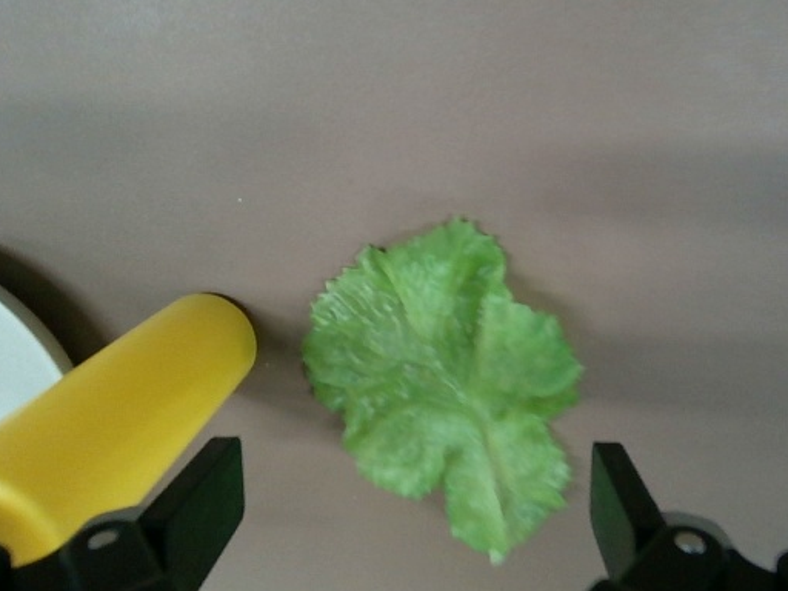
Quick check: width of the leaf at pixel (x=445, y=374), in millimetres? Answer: about 108 millimetres
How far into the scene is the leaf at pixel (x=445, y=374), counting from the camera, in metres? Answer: about 0.268 metres
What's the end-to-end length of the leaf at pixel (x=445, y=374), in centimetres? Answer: about 15.2 centimetres
